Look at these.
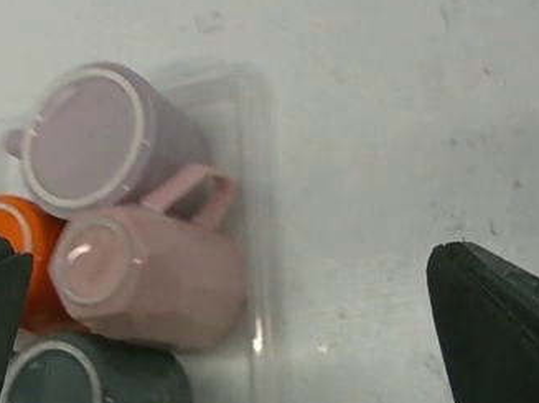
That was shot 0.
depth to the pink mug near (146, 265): 15 inches.
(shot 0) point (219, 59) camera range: 20 inches.
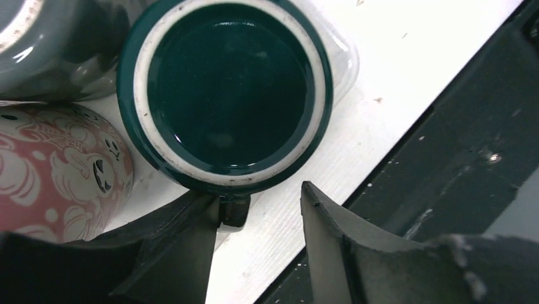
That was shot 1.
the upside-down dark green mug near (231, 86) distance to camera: 4 inches.
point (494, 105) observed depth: 9 inches.
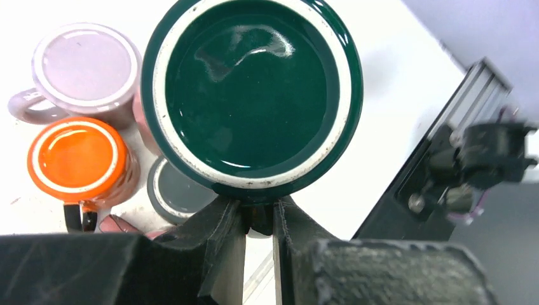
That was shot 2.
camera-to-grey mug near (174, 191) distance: 11 inches.
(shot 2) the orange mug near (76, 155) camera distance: 10 inches.
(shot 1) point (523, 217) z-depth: 10 inches.
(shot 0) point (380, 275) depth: 17 inches.
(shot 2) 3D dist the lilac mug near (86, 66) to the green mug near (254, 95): 10 inches.
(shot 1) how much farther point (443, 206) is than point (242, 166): 5 inches.
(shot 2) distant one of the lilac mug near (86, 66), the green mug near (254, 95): The lilac mug.
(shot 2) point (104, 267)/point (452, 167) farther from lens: Point (452, 167).
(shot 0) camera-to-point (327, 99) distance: 19 inches.
